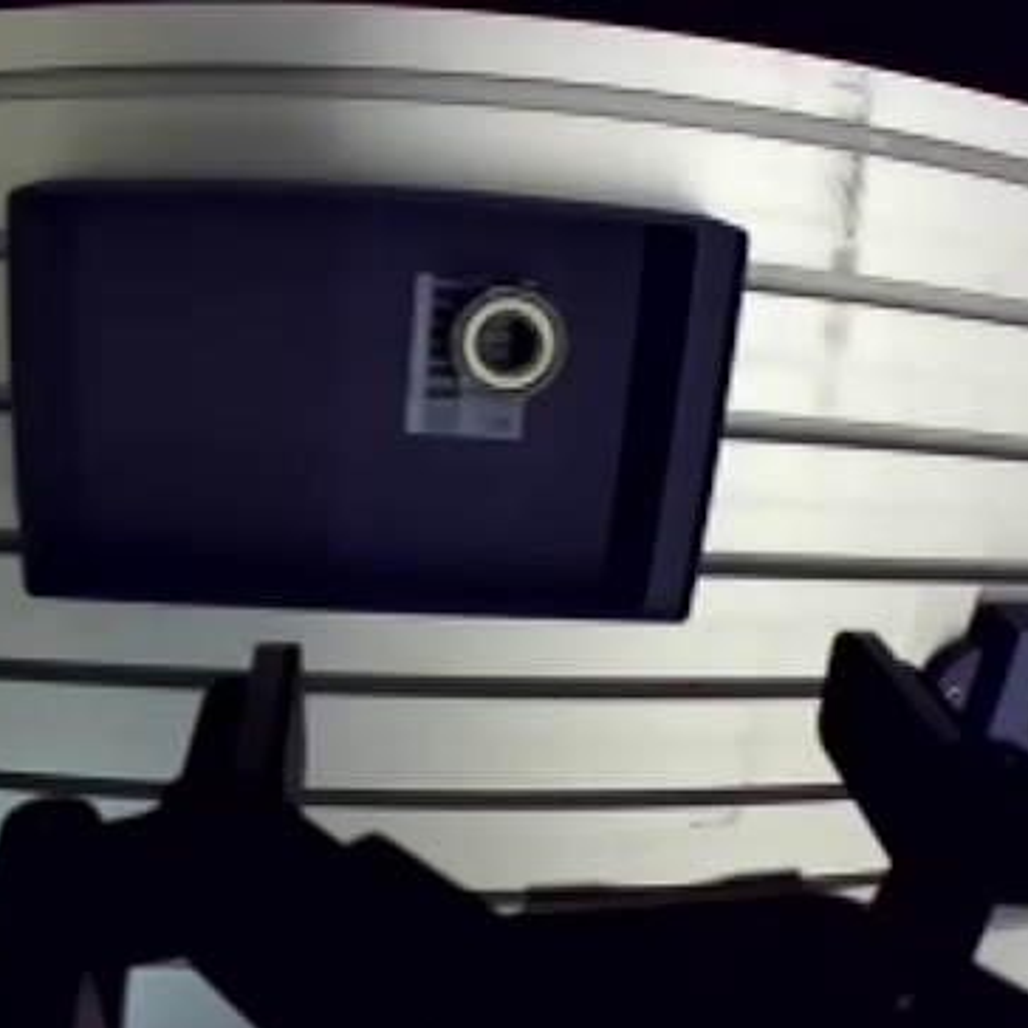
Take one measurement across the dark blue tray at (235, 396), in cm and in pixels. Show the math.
True span ≈ 20.9 cm
Edges: (10, 383), (724, 415)
Apparent span = √((724 - 10)² + (415 - 383)²) = 715 px
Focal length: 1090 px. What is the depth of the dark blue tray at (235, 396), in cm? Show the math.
Depth = focal length × true span / apparent span = 1090 × 20.9 / 715 = 31.9 cm
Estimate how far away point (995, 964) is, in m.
0.44
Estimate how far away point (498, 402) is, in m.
0.33
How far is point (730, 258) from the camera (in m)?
0.29
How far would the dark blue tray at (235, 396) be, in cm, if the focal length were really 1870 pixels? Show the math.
Depth = focal length × true span / apparent span = 1870 × 20.9 / 715 = 54.7 cm
